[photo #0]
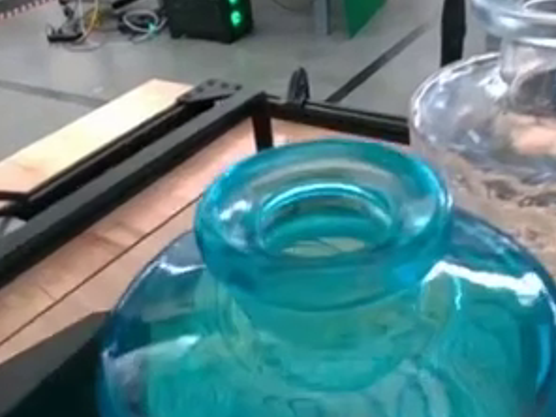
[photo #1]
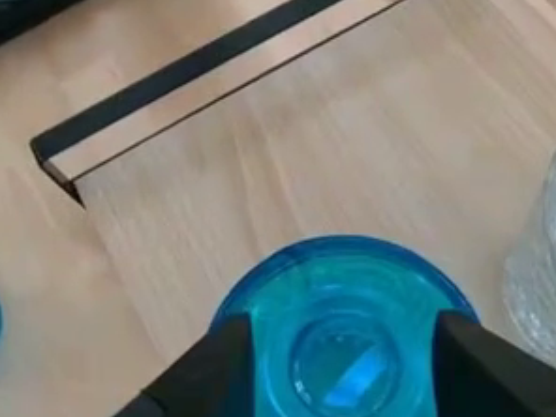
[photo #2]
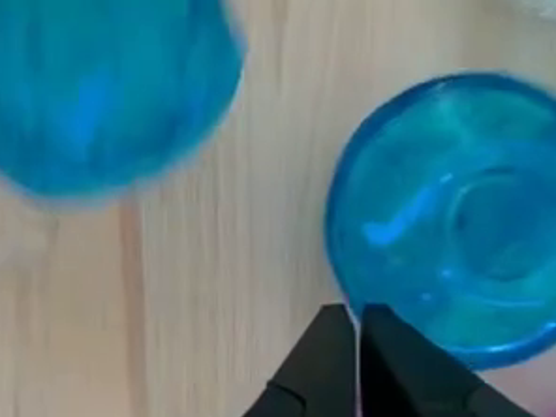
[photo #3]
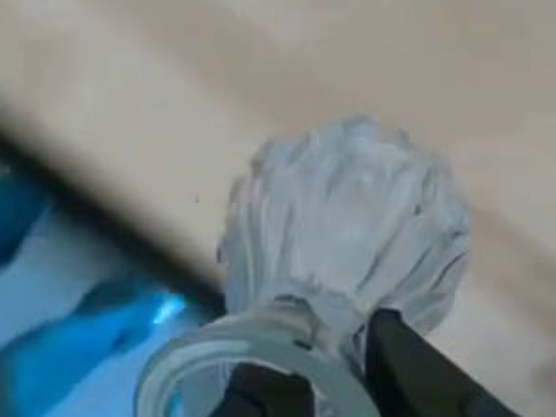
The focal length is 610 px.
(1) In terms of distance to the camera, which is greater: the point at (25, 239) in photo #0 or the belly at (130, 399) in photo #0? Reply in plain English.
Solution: It would be the point at (25, 239) in photo #0.
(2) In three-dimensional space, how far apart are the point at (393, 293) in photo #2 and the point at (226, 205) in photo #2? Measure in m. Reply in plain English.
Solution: Estimated: 0.088m.
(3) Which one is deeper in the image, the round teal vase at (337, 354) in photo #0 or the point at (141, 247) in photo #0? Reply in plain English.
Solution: The point at (141, 247) in photo #0 is deeper.
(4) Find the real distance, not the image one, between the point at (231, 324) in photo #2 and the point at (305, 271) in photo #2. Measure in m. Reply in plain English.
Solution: It comes to 0.032m.
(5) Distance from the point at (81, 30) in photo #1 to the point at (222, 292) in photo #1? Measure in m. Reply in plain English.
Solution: I get 0.316m.
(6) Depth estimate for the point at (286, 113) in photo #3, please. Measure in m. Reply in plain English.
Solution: I'd say 0.238m.
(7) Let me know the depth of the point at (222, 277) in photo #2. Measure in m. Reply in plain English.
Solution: Roughly 0.214m from the viewpoint.
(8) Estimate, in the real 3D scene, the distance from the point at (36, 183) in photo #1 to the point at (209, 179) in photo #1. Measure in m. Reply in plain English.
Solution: 0.225m
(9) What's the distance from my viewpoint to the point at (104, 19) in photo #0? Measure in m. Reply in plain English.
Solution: I'd estimate 4.006m.
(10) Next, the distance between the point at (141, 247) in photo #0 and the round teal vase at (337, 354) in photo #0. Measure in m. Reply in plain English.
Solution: Just about 0.434m.
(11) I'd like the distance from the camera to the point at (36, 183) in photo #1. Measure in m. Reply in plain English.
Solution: It's about 0.425m away.
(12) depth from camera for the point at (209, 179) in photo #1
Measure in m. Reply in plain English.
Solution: Approximately 0.248m.
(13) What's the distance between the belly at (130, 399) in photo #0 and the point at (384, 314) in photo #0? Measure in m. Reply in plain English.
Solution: About 0.035m apart.
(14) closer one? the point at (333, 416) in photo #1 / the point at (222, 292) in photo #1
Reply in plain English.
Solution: The point at (333, 416) in photo #1 is closest.
